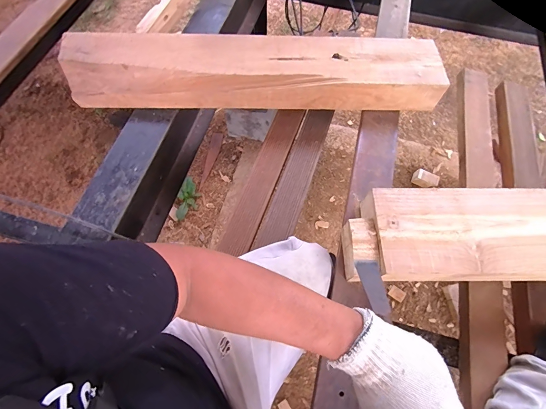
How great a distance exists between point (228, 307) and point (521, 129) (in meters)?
0.938

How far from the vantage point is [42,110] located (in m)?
1.933

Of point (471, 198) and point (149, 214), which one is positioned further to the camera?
point (149, 214)

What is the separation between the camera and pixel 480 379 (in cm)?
51.4

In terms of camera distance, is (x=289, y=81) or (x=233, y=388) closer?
(x=233, y=388)

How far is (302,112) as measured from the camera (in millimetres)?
777

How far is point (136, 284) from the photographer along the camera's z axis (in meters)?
0.235

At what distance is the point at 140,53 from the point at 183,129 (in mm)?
264

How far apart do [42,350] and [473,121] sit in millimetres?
982

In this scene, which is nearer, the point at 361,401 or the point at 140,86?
the point at 361,401

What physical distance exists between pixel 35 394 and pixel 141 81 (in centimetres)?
67.0

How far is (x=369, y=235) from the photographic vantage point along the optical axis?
51.3 centimetres

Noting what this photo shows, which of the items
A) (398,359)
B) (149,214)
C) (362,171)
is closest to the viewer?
(398,359)

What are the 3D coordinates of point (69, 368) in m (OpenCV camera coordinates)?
(-0.119, 0.096, 0.172)

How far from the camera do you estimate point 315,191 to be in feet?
5.606

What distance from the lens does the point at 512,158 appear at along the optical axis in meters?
0.772

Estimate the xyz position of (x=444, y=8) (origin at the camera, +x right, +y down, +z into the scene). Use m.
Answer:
(0.720, -0.820, 1.231)

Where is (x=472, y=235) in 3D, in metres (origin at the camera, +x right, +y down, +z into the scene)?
(0.344, 0.053, 0.505)

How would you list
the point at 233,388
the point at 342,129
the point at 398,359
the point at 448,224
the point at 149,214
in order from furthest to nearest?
the point at 342,129
the point at 149,214
the point at 448,224
the point at 233,388
the point at 398,359

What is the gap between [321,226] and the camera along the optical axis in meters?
1.598

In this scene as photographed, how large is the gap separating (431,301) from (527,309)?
0.922m

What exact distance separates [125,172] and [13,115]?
1916 millimetres

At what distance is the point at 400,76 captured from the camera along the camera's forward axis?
2.200ft
